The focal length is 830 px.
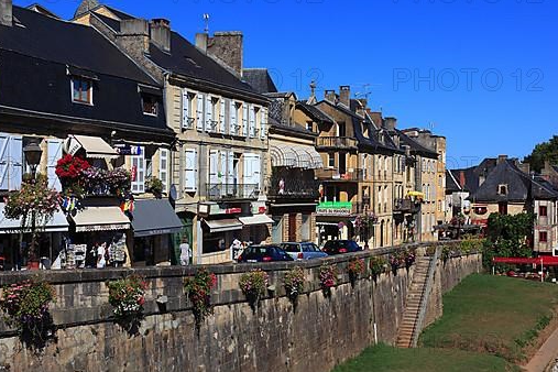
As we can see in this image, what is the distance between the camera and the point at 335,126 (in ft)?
198

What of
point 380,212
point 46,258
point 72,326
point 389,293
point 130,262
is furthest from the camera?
point 380,212

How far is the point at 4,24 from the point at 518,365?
2670cm

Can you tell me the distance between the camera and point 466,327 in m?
42.7

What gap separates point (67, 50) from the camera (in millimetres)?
32379

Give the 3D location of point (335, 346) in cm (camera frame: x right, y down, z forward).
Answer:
(210, 600, 3090)

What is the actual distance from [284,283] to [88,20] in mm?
18816

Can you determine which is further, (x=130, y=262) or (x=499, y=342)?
(x=499, y=342)

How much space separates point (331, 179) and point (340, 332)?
2776 centimetres

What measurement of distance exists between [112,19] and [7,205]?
21.5 m

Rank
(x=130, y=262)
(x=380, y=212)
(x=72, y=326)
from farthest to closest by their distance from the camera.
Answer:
(x=380, y=212), (x=130, y=262), (x=72, y=326)

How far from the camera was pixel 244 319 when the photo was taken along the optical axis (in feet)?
77.3

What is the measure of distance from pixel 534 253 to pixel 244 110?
40.5 m

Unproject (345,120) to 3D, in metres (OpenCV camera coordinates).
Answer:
(4.87, -4.82, 61.04)

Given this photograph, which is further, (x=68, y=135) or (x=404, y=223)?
(x=404, y=223)

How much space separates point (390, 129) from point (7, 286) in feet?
213

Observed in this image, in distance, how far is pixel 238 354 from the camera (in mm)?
22843

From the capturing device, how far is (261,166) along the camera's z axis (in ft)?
146

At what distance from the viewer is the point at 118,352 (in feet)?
57.0

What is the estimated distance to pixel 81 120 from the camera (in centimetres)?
2950

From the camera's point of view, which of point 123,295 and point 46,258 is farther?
point 46,258

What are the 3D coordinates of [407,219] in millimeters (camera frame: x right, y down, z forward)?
(11498, 2998, 73816)

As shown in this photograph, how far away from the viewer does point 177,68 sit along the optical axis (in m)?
37.7
